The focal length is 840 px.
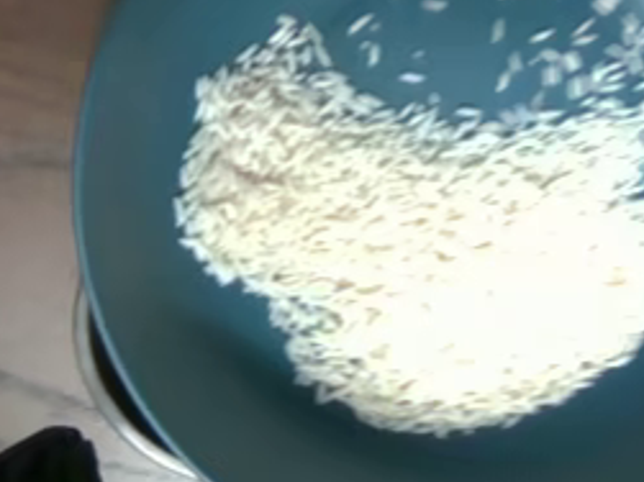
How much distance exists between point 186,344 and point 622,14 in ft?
0.50

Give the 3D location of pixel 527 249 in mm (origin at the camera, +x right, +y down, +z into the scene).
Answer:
(60, 3, 239)

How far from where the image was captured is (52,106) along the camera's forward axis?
227 millimetres

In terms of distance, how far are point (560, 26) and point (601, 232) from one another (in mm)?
63

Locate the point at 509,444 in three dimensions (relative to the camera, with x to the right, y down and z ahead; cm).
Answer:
(5.6, 6.1, 24.6)

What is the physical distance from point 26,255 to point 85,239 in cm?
5.6

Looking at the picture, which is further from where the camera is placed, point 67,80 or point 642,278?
point 642,278

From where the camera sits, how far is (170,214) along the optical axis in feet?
0.72

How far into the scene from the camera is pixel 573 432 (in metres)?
0.24

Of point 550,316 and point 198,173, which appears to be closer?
point 198,173

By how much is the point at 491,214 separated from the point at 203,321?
83 mm

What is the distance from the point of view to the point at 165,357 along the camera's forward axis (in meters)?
0.21

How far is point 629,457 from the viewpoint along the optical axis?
0.759ft

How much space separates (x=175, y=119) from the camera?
0.22m

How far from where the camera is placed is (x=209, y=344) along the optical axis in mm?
225

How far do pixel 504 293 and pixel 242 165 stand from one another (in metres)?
0.08

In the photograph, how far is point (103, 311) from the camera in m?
0.19

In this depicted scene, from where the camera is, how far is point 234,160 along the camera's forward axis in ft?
0.74

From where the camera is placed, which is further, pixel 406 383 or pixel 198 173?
pixel 406 383

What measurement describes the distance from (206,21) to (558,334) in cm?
13.4

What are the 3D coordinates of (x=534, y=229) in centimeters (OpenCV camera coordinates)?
(6.2, -0.3, 23.9)
